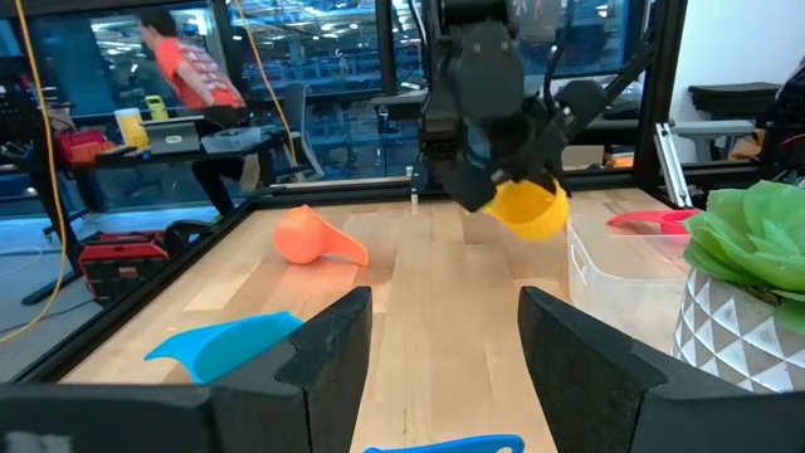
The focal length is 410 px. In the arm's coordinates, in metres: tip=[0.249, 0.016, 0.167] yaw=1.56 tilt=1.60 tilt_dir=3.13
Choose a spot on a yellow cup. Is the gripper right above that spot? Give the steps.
Yellow cup: pixel (531, 206)
Spot straight below the gripper: below the picture
Error right in the picture ≈ 0.130 m
Error up in the picture ≈ 0.368 m
Picture right, in the arm's axes = (cos(yaw), sin(yaw)) = (cos(1.56), sin(1.56)) = (0.011, 1.000)
Picture up, in the arm's axes = (-sin(yaw), cos(yaw)) = (-1.000, 0.011)
Move = error right · picture right + error up · picture up = 0.130 · (0.011, 1.000) + 0.368 · (-1.000, 0.011) = (-0.367, 0.134) m
New position = tip + move = (0.249, 0.016) + (-0.367, 0.134) = (-0.118, 0.150) m
Length of the move = √((-0.367)² + 0.134²) = 0.391 m
Lined up (within 0.02 m)? 0.391 ≥ 0.02, so no
